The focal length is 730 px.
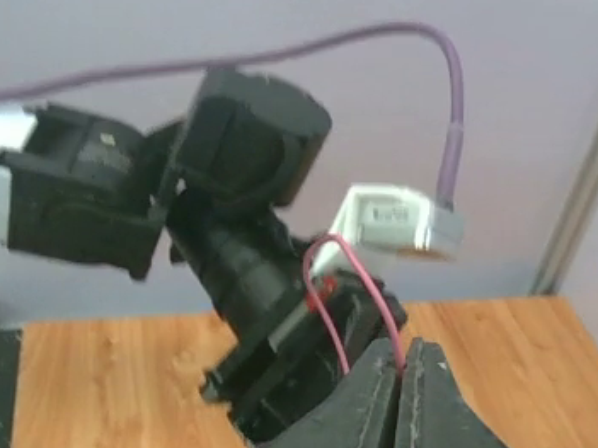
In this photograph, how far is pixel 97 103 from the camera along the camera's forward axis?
0.771 meters

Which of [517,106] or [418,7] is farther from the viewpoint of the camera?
[517,106]

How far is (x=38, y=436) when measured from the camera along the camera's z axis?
29.52 inches

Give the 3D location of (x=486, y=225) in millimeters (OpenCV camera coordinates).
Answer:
(254, 2, 963)

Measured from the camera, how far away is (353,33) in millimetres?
760

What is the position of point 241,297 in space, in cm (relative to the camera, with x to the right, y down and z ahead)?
(-2.8, 3.9, 38.9)

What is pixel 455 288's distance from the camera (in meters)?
1.006

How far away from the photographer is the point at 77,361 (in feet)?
2.730

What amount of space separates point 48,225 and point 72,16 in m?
0.380

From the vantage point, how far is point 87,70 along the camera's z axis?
0.752 meters

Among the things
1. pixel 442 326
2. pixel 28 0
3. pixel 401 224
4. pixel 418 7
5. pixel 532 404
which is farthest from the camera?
pixel 442 326

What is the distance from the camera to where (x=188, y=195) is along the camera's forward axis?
407 millimetres

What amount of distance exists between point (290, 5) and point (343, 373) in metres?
0.476

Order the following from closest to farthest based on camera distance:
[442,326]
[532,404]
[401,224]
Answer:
1. [401,224]
2. [532,404]
3. [442,326]

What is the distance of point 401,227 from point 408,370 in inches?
8.98

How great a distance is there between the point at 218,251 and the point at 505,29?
52.9 cm

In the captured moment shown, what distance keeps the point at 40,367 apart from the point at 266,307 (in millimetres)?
521

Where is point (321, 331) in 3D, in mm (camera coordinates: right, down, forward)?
(12, 53, 362)

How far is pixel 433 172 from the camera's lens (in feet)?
2.937

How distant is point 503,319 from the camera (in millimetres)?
962

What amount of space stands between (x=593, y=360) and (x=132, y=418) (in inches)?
22.74

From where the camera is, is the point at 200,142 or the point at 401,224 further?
the point at 200,142

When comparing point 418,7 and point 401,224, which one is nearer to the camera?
point 401,224
